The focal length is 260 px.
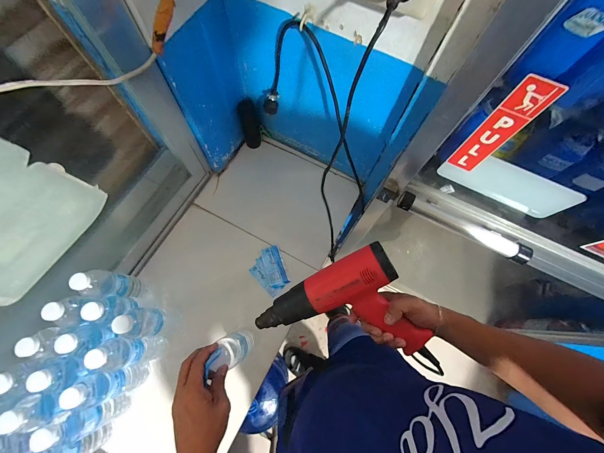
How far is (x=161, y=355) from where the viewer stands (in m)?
0.617

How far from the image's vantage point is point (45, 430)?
0.403 metres

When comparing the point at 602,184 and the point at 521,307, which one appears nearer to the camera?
the point at 602,184

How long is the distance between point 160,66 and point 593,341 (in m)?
1.428

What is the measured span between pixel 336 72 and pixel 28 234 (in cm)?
60.4

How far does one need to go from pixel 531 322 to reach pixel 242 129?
59.02 inches

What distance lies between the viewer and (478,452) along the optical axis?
0.218 metres

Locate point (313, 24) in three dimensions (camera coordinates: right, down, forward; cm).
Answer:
(2.0, -35.6, 46.2)

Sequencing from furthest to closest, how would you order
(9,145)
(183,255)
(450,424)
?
(183,255)
(9,145)
(450,424)

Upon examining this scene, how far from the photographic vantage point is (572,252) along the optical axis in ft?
1.844

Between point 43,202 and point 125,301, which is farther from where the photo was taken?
point 125,301

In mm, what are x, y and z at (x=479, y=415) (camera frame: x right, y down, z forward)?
(169, 180, 249)

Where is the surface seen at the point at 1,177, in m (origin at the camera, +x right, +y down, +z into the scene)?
(-0.394, -0.065, 0.343)

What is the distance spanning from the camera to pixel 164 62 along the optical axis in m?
0.463

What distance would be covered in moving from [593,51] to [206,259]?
5.098 ft

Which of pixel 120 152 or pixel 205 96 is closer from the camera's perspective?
pixel 205 96

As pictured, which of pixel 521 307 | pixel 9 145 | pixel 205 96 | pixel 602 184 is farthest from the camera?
pixel 521 307

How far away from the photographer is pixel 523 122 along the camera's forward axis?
386 mm

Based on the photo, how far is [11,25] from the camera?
46.7 centimetres

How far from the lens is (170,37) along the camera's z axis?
0.447m

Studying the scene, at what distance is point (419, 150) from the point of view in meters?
0.527

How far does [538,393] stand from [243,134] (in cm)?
83.8

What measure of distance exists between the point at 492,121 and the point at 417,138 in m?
0.126
